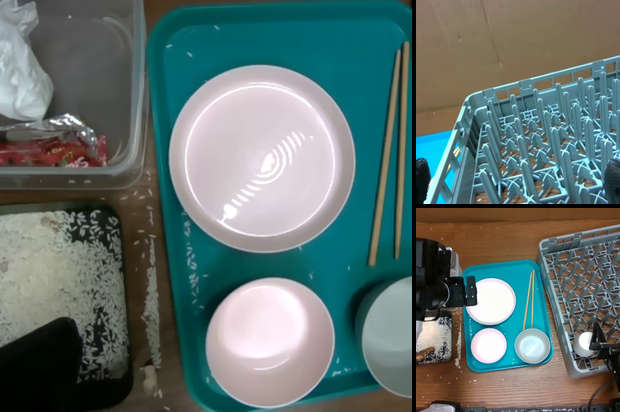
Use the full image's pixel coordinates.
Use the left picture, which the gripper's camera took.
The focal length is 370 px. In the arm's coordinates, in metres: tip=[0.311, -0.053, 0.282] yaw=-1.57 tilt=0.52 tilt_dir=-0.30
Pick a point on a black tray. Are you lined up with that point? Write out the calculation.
Black tray: at (7, 274)
Spot straight below the gripper: (210, 250)
Gap right in the image ≈ -0.190 m
Gap up in the image ≈ -0.023 m
Image right, in the arm's axes = (cos(yaw), sin(yaw)) = (cos(-1.57), sin(-1.57)) = (0.001, -1.000)
Image up, in the arm's axes = (-sin(yaw), cos(yaw)) = (1.000, 0.001)
Move = gap right × image right + gap up × image up = -0.190 × (0.001, -1.000) + (-0.023) × (1.000, 0.001) = (-0.023, 0.190) m
Goal = tip + move = (0.311, -0.053) + (-0.023, 0.190) = (0.288, 0.137) m
Length of the move = √((-0.023)² + 0.190²) = 0.191 m
Lined up (within 0.02 m)? 0.191 ≥ 0.02, so no
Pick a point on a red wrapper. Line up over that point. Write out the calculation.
Red wrapper: at (23, 144)
Spot straight below the gripper: (210, 250)
Gap right in the image ≈ -0.165 m
Gap up in the image ≈ 0.094 m
Image right, in the arm's axes = (cos(yaw), sin(yaw)) = (cos(-1.57), sin(-1.57)) = (0.001, -1.000)
Image up, in the arm's axes = (-sin(yaw), cos(yaw)) = (1.000, 0.001)
Move = gap right × image right + gap up × image up = -0.165 × (0.001, -1.000) + 0.094 × (1.000, 0.001) = (0.094, 0.165) m
Goal = tip + move = (0.311, -0.053) + (0.094, 0.165) = (0.405, 0.112) m
Length of the move = √(0.094² + 0.165²) = 0.190 m
Lined up already (within 0.02 m)? 0.190 ≥ 0.02, so no
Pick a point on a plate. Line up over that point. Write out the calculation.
Plate: at (263, 159)
Spot straight below the gripper: (210, 250)
Gap right in the image ≈ 0.052 m
Gap up in the image ≈ 0.093 m
Image right, in the arm's axes = (cos(yaw), sin(yaw)) = (cos(-1.57), sin(-1.57)) = (0.001, -1.000)
Image up, in the arm's axes = (-sin(yaw), cos(yaw)) = (1.000, 0.001)
Move = gap right × image right + gap up × image up = 0.052 × (0.001, -1.000) + 0.093 × (1.000, 0.001) = (0.093, -0.052) m
Goal = tip + move = (0.311, -0.053) + (0.093, -0.052) = (0.404, -0.105) m
Length of the move = √(0.093² + (-0.052)²) = 0.107 m
Lined up already (within 0.02 m)? 0.107 ≥ 0.02, so no
